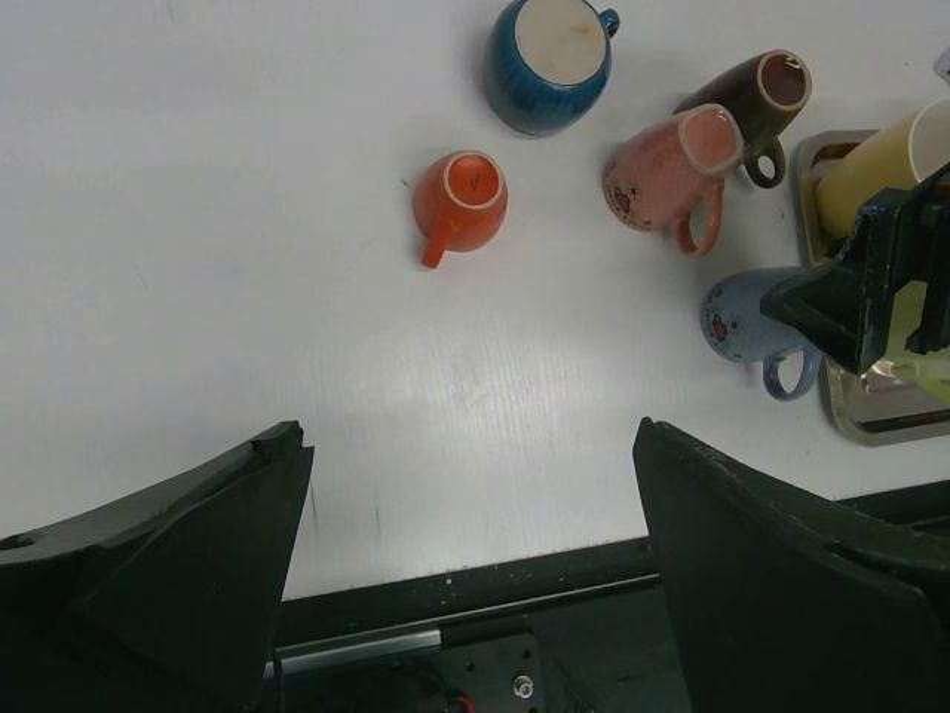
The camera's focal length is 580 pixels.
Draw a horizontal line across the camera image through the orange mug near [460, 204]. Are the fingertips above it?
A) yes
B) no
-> B
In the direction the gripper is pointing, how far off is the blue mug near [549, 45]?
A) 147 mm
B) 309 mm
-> B
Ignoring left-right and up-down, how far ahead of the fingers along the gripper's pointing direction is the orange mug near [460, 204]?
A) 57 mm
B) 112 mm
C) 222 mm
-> C
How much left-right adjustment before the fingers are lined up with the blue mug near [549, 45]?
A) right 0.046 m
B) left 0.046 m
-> A
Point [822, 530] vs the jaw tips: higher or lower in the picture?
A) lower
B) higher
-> A
